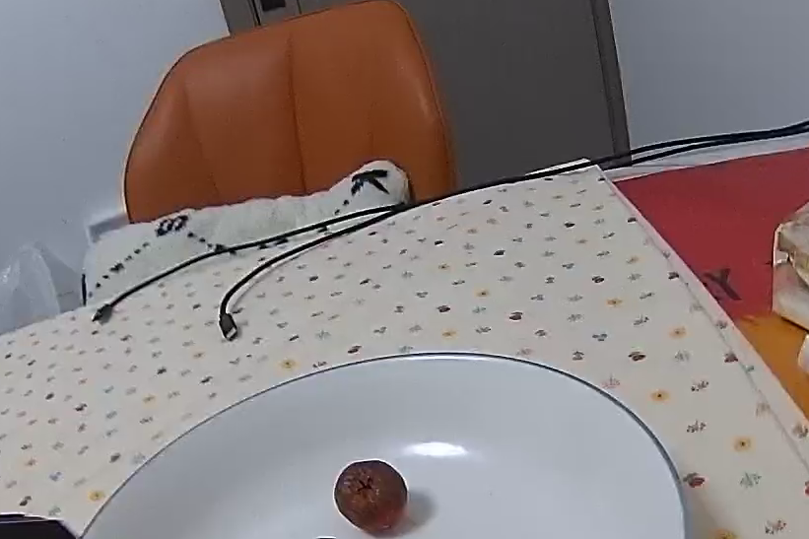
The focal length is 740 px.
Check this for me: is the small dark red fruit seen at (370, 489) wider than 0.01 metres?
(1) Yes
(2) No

(1)

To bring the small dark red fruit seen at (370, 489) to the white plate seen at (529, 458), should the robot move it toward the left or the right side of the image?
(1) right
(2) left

(1)

